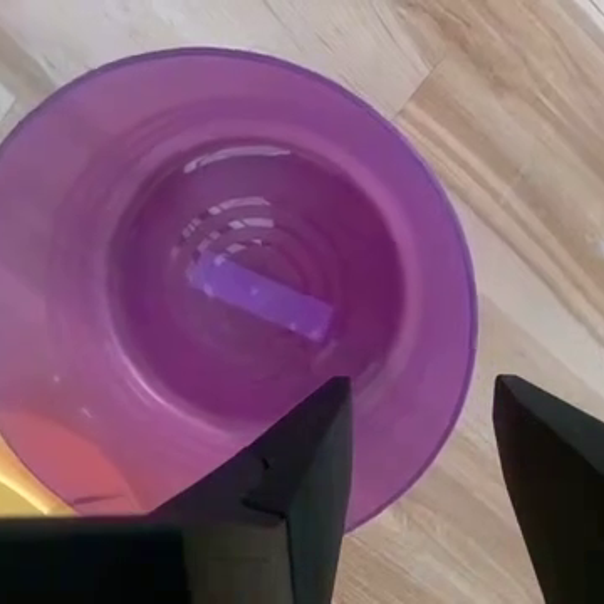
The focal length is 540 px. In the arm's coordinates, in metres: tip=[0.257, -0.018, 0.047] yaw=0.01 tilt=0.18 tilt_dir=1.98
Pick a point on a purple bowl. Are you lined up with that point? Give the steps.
Purple bowl: at (210, 277)
Spot straight below the gripper: (430, 327)
Offset right in the image ≈ -0.068 m
Offset up in the image ≈ 0.016 m
Image right, in the arm's axes = (cos(yaw), sin(yaw)) = (cos(0.01), sin(0.01)) = (1.000, 0.010)
Image up, in the arm's axes = (-sin(yaw), cos(yaw)) = (-0.010, 1.000)
Move = offset right × image right + offset up × image up = -0.068 × (1.000, 0.010) + 0.016 × (-0.010, 1.000) = (-0.068, 0.015) m
Goal = tip + move = (0.257, -0.018) + (-0.068, 0.015) = (0.189, -0.003) m
Length of the move = √((-0.068)² + 0.015²) = 0.070 m
Lined up (within 0.02 m)? 0.070 ≥ 0.02, so no
